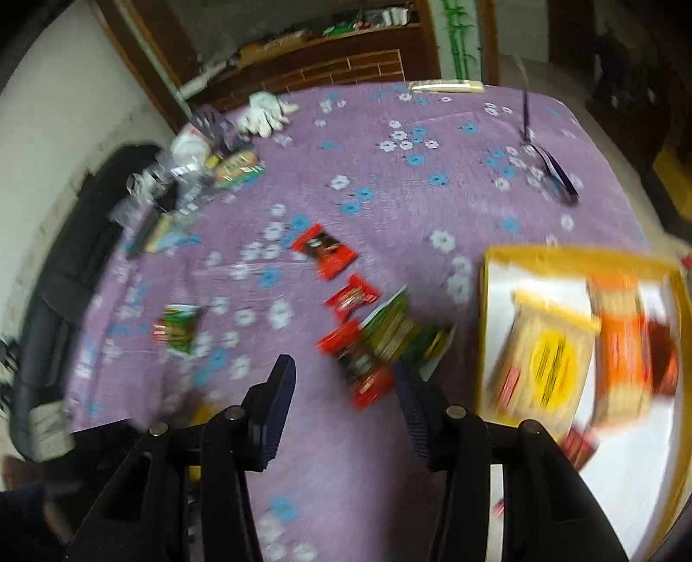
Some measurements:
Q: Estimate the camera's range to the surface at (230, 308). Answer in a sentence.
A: It's about 25.9cm away.
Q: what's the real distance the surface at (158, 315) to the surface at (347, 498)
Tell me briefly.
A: Roughly 31.3cm in a straight line.
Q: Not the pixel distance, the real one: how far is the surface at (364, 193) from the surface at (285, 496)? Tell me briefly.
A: Estimated: 31.1cm.
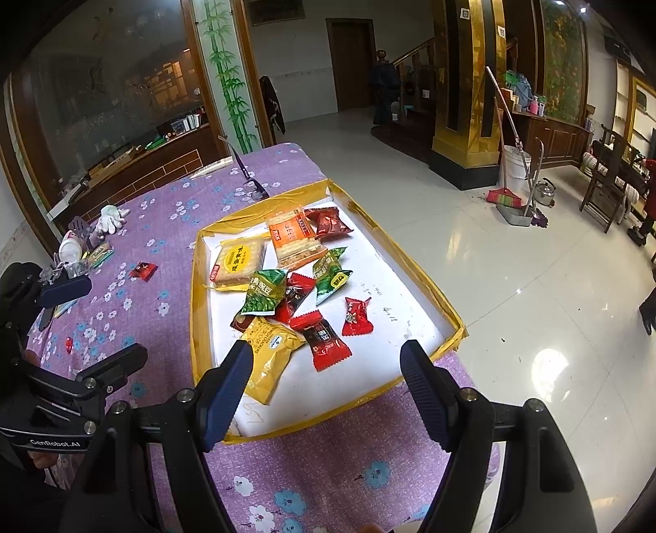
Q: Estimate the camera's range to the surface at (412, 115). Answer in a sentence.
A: It's about 258.9cm away.
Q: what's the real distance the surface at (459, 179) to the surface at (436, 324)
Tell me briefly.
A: Roughly 203.3cm in a straight line.
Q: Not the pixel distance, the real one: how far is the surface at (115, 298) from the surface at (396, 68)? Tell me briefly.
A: Estimated: 334.0cm.
